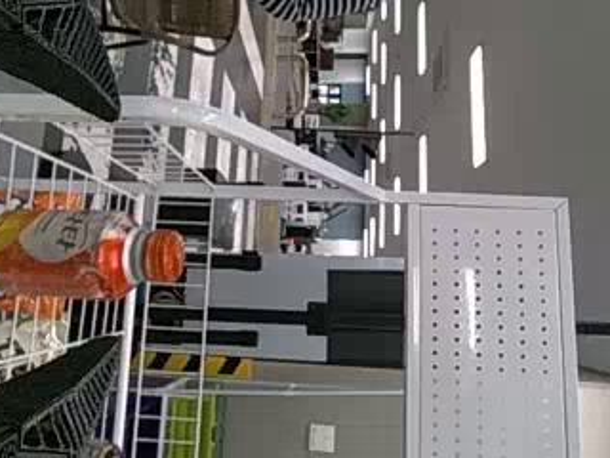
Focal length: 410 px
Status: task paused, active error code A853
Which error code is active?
The active error code is A853.
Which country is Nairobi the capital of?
Kenya
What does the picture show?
A sideways view of a gripper at a bottle of orange drink beside a white wire rack, in a large room with ceiling lights.
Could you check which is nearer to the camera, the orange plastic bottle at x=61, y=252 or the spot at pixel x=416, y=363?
the orange plastic bottle at x=61, y=252
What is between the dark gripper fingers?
A bottle of orange drink
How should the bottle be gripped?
Gently around its body, without squeezing hard
